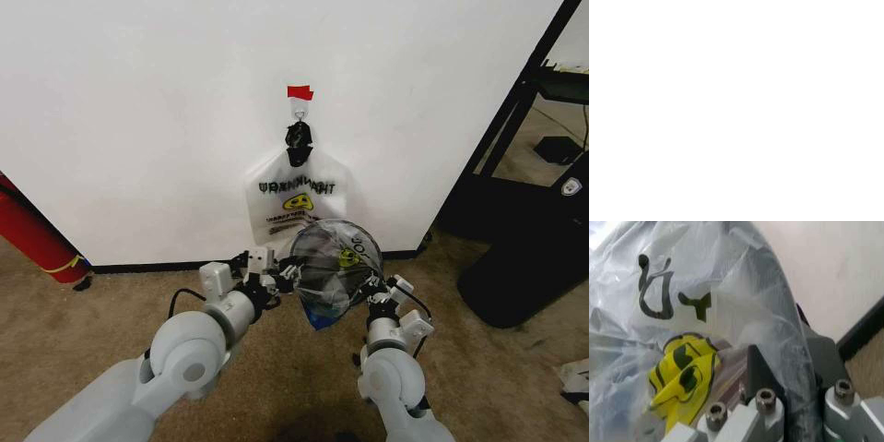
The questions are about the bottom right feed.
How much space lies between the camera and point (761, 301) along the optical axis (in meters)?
0.10

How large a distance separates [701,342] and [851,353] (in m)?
0.43

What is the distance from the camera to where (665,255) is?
0.438 feet

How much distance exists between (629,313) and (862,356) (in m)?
0.46

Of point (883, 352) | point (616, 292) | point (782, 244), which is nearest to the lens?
point (616, 292)

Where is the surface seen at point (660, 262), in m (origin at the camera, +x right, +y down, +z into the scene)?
(-0.040, -0.028, 0.135)

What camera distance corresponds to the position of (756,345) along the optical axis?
107 millimetres

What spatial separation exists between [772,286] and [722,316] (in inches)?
1.12

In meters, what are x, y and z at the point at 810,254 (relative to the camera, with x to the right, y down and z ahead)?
(0.122, -0.096, 0.401)

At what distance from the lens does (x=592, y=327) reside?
0.561 feet

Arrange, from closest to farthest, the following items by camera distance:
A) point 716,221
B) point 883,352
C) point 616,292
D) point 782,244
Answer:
point 716,221 → point 616,292 → point 782,244 → point 883,352

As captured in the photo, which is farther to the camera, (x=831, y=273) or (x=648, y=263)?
(x=831, y=273)

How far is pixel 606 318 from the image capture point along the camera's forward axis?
0.536 feet

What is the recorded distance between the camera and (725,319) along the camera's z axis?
120 mm

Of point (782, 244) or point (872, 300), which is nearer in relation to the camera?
point (782, 244)

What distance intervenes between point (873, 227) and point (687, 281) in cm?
40.7

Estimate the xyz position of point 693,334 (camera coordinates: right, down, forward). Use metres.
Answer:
(-0.024, 0.001, 0.143)

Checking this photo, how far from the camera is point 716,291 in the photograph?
0.11m

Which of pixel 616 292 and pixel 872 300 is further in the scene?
pixel 872 300

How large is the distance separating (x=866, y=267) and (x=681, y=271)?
0.41 meters

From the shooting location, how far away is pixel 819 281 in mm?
423

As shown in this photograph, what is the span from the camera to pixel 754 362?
104mm

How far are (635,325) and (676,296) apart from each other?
3.9 cm
